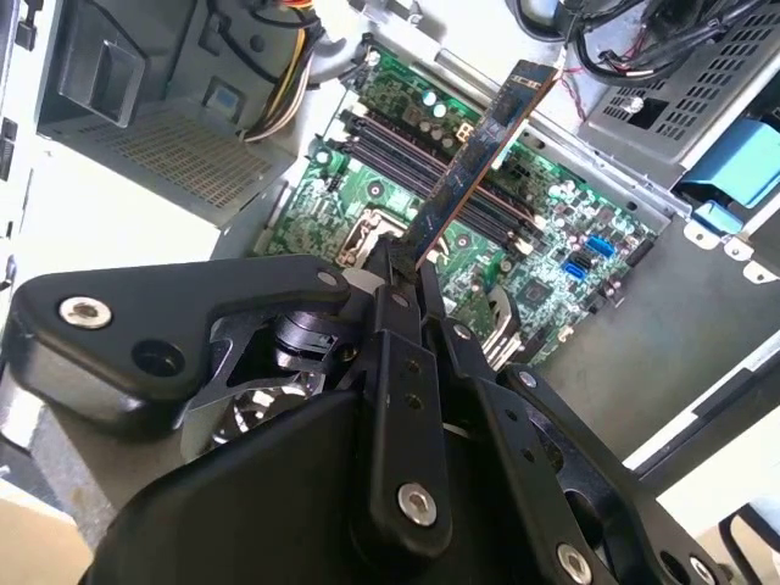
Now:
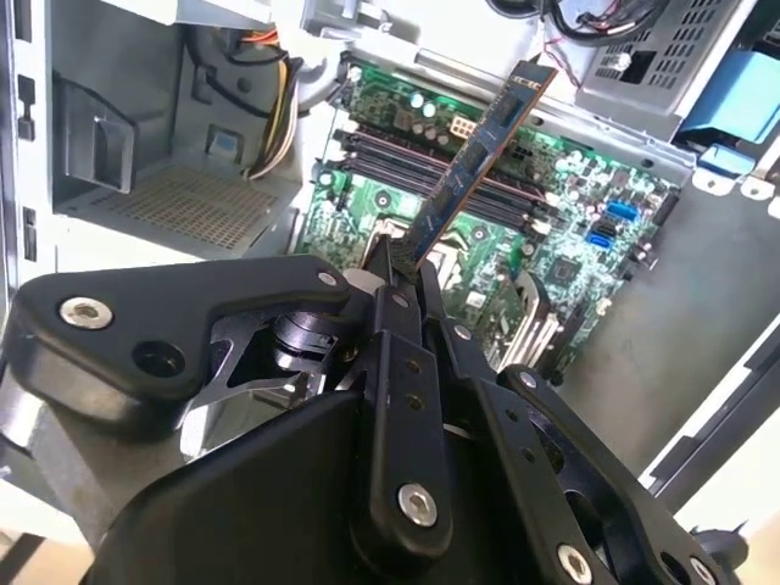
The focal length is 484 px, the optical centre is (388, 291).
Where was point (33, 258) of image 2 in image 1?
[4, 177]
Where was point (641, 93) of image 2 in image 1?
[648, 138]
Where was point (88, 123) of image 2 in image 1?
[96, 44]
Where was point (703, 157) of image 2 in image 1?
[698, 211]
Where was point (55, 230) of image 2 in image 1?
[34, 152]
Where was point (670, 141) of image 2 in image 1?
[670, 190]
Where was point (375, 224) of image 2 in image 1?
[363, 213]
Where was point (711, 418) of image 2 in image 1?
[652, 455]
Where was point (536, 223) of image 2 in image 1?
[520, 242]
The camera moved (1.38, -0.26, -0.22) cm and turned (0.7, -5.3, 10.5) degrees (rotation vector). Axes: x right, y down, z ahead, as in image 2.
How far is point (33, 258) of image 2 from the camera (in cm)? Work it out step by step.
In image 1: (4, 177)
Lens distortion: small
With the camera's turn undone = (4, 177) rotated by (-0.7, 5.3, -10.5) degrees = (60, 254)
Disparity in x = 60 − 33 = 27 px
Pixels from centre = 60 − 388 = -328 px
Depth = (focal length × move right − pixels from centre × move ahead) / disparity = (484 × 1.38 − (-328) × (-0.22)) / 27 = (667.92 − 72.16) / 27 = 595.76 / 27 = 22.1 cm
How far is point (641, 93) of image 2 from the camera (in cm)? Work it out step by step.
In image 1: (648, 138)
Lens distortion: small
With the camera's turn undone = (648, 138) rotated by (-0.7, 5.3, -10.5) degrees = (673, 85)
Disparity in x = 673 − 641 = 32 px
Pixels from centre = 673 − 388 = 285 px
Depth = (focal length × move right − pixels from centre × move ahead) / disparity = (484 × 1.38 − 285 × (-0.22)) / 32 = (667.92 − (-62.7)) / 32 = 730.62 / 32 = 22.8 cm
